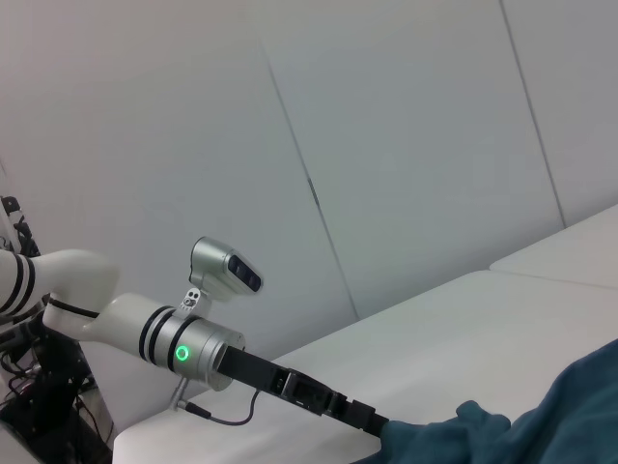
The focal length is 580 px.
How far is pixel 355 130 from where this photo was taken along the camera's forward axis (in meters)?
0.95

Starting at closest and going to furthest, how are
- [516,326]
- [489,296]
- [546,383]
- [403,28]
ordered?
[546,383]
[516,326]
[489,296]
[403,28]

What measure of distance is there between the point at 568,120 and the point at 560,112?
0.066 ft

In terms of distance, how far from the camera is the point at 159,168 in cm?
89.9

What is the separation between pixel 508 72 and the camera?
0.98m

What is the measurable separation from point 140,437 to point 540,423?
1.934 ft

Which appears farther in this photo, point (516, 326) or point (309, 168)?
point (309, 168)

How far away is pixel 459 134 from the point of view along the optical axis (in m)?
0.97

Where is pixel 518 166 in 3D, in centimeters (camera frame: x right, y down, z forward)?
(34.7, -11.7, 100.3)

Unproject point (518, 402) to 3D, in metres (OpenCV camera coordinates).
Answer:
(0.179, 0.147, 0.519)

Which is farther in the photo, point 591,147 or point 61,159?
point 591,147

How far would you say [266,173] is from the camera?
93.3cm

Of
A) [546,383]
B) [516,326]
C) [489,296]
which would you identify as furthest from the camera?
[489,296]

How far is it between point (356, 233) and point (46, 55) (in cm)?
53.2

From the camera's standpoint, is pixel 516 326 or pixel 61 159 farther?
pixel 61 159

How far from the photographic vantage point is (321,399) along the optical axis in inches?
20.93

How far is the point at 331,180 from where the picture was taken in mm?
950

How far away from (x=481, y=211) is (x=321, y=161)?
0.29 metres

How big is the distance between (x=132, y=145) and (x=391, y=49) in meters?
0.43

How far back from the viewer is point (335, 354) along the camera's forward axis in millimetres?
825

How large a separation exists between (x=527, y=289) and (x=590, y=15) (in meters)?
0.53

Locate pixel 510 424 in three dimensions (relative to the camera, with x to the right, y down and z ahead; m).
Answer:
(0.156, 0.151, 0.470)

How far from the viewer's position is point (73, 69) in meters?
0.85
